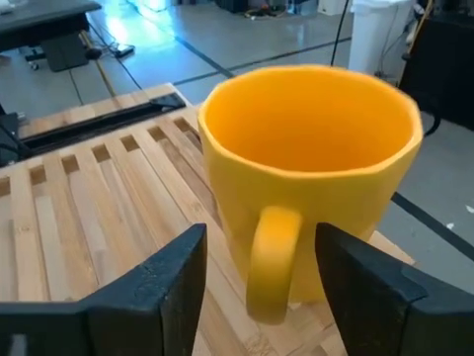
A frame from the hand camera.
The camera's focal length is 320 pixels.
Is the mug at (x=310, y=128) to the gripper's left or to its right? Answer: right
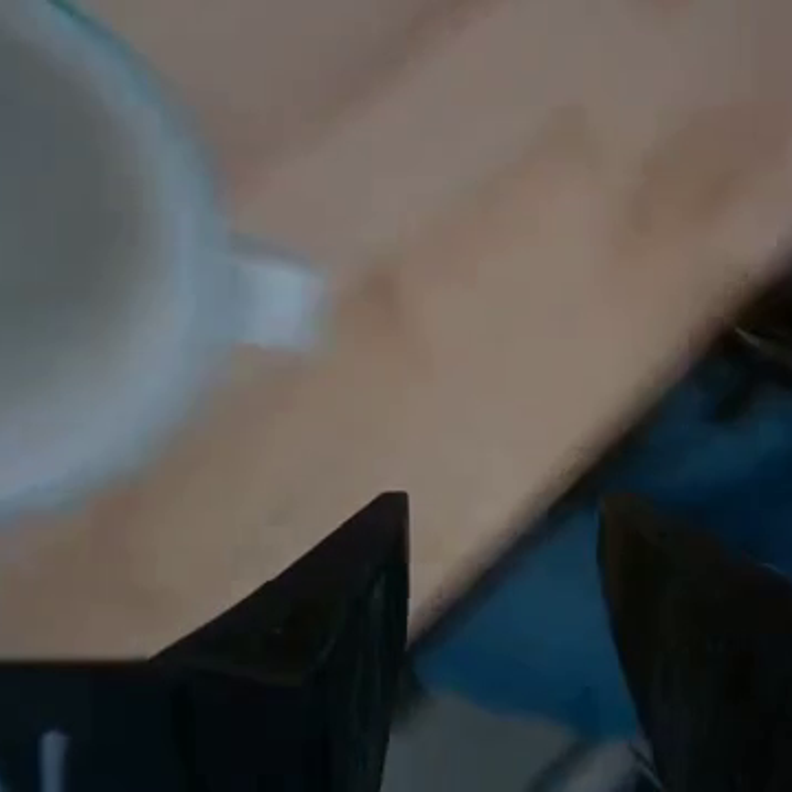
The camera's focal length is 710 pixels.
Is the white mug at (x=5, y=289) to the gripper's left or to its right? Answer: left
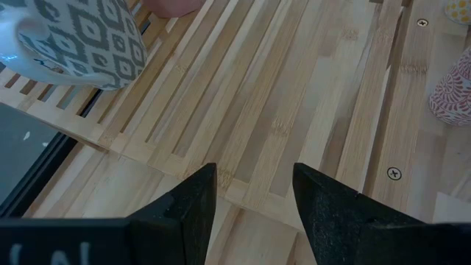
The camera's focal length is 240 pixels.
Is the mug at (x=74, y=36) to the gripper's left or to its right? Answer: left
